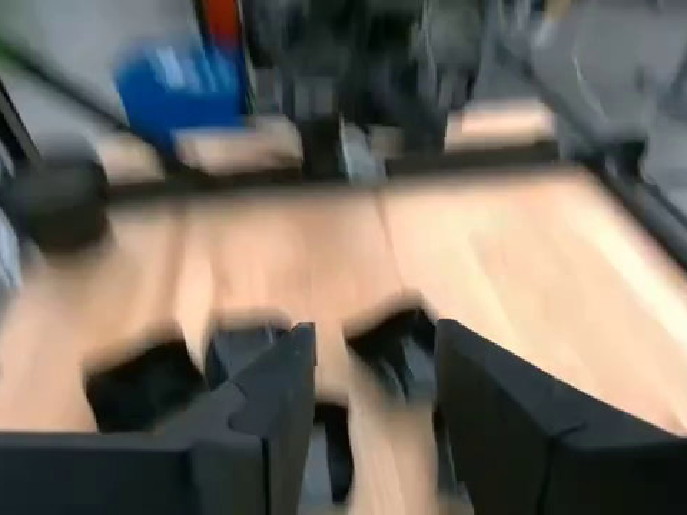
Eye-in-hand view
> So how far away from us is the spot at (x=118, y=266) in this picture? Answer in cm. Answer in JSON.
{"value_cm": 52.9}
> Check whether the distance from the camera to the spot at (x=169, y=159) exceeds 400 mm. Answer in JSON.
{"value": true}
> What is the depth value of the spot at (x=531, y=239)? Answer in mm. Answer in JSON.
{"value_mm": 556}
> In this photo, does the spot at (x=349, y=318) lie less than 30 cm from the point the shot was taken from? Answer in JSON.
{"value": false}
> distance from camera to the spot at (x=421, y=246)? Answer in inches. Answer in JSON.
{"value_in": 21.6}
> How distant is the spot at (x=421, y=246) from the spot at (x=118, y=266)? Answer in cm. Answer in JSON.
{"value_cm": 35.5}
